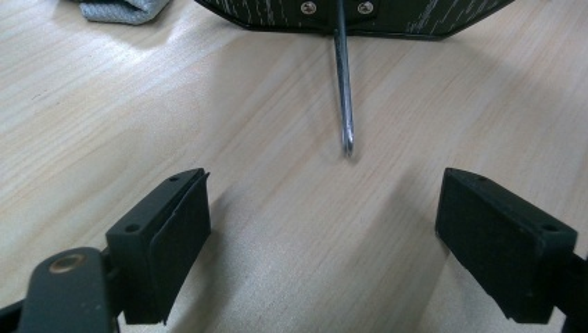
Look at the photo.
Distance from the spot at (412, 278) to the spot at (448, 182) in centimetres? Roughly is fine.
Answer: 3 centimeters
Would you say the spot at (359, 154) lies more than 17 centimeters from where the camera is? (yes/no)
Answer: No
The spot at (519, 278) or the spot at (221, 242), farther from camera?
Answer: The spot at (221, 242)
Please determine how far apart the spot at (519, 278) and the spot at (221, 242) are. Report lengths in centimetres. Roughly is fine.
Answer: 8 centimeters
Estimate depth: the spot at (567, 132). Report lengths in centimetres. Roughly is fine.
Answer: 12 centimeters
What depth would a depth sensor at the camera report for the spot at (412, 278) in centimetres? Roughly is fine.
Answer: 9 centimeters
